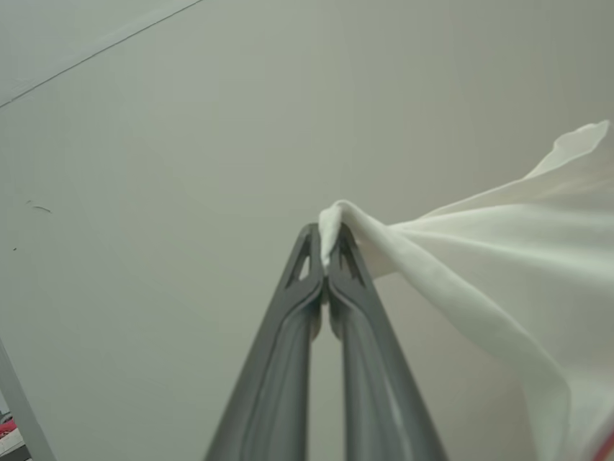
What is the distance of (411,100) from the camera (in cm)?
39.9

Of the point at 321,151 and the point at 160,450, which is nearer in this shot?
the point at 321,151

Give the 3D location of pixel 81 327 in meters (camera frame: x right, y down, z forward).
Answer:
(-0.268, 0.115, 0.421)

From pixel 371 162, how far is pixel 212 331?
0.262 meters

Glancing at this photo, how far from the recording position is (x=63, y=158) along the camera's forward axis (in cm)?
39.8

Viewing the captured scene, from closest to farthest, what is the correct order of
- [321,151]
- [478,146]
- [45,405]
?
[321,151]
[478,146]
[45,405]

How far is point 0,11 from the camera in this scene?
45.7cm

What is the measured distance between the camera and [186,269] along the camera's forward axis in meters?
0.394

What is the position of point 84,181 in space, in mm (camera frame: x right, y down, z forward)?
(-255, -57, 398)

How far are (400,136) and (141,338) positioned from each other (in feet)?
1.235

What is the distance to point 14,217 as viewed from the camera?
0.442m

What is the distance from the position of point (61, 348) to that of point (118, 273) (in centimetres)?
15.3

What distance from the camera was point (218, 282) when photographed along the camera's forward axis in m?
0.394

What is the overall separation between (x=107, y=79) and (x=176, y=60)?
84 mm

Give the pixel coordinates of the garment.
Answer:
(569, 265)

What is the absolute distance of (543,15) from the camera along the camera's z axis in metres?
0.415

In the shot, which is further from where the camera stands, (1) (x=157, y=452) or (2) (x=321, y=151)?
(1) (x=157, y=452)

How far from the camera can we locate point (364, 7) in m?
0.408
